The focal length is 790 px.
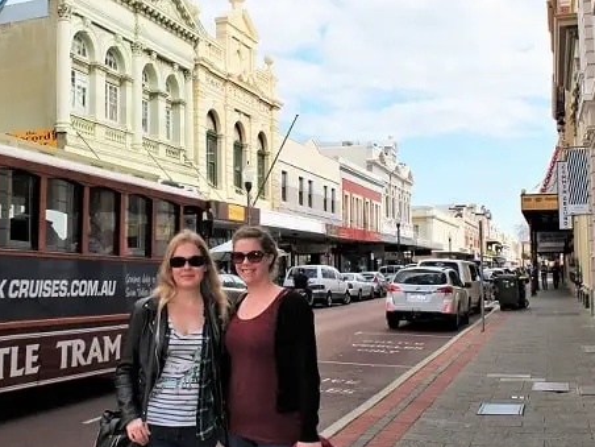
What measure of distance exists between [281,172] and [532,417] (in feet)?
116

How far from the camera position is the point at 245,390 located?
3.48 meters

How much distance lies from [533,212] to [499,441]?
29959mm

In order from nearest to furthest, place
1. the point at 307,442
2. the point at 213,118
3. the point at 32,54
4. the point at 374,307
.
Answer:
1. the point at 307,442
2. the point at 32,54
3. the point at 374,307
4. the point at 213,118

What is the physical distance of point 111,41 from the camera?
26.9 m

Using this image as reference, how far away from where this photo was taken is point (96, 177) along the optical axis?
9.24 m

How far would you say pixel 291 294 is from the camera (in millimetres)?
3527

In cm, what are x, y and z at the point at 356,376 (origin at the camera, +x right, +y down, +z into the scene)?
(88, 232, 1224)

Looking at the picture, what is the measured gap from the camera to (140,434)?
3.39 m

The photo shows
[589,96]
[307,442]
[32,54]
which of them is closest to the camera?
[307,442]

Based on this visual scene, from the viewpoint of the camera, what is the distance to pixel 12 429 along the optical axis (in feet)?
25.9

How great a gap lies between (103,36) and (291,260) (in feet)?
69.6

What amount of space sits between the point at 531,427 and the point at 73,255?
5119 millimetres

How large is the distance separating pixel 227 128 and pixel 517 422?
28829 millimetres

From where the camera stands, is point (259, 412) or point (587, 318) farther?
point (587, 318)

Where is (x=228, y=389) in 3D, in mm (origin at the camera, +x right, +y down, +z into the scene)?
(-312, 744, 3563)

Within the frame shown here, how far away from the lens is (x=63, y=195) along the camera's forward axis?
8.74 metres

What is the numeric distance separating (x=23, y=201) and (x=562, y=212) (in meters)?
19.2

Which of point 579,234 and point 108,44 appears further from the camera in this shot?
point 579,234

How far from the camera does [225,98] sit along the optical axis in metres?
35.7

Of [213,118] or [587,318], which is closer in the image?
[587,318]

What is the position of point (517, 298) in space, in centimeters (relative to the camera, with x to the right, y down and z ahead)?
(736, 250, 2733)

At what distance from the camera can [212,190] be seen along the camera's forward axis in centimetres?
3416
